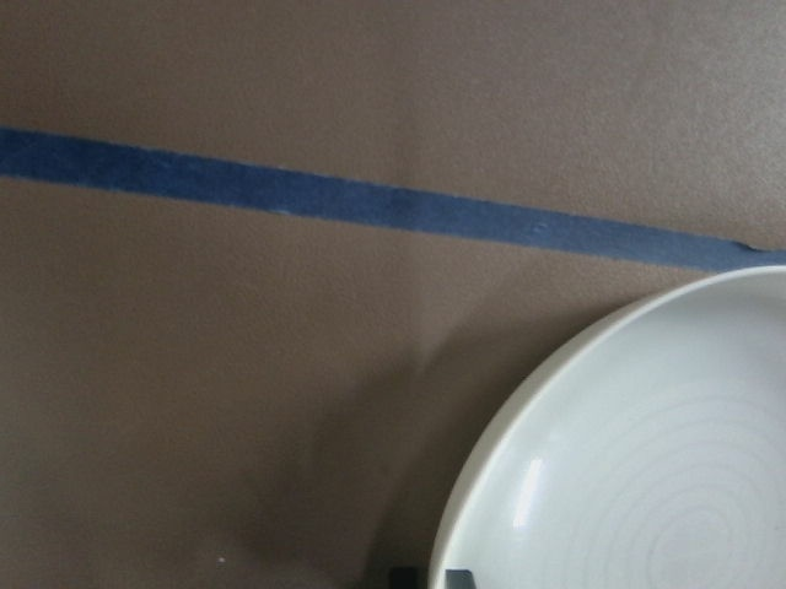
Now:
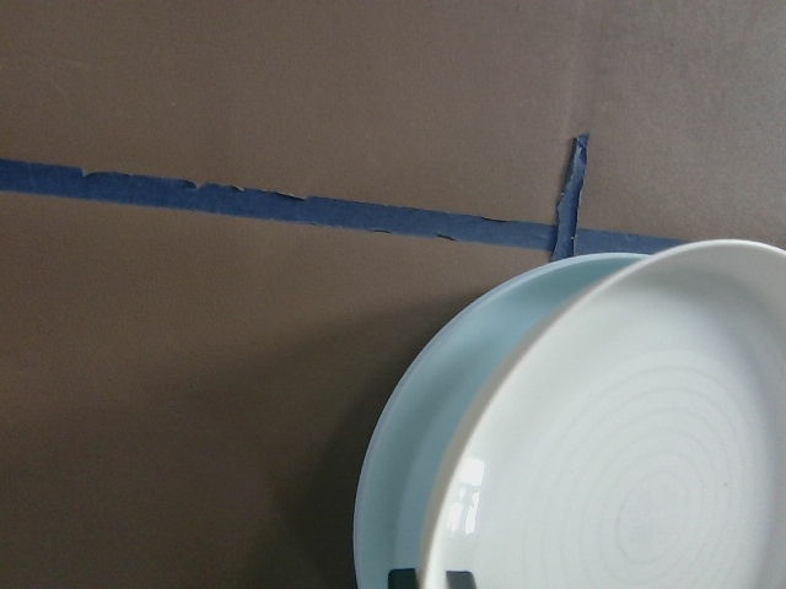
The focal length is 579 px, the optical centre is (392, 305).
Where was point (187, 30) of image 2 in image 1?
out of view
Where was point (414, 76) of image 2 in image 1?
out of view
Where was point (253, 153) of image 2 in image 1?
out of view
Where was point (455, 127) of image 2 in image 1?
out of view
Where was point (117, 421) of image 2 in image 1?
out of view
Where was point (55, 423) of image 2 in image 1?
out of view
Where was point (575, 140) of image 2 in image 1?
out of view
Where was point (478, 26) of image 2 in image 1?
out of view
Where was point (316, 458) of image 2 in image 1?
out of view
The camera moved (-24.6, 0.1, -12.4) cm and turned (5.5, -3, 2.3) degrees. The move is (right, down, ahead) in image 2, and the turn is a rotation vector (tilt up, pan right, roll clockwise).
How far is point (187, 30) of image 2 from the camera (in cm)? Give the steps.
Match in image 1: out of view, so can't triangulate
Depth ≈ 18.4 cm
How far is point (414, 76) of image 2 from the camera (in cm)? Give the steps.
Match in image 1: out of view, so can't triangulate
Depth ≈ 20.0 cm
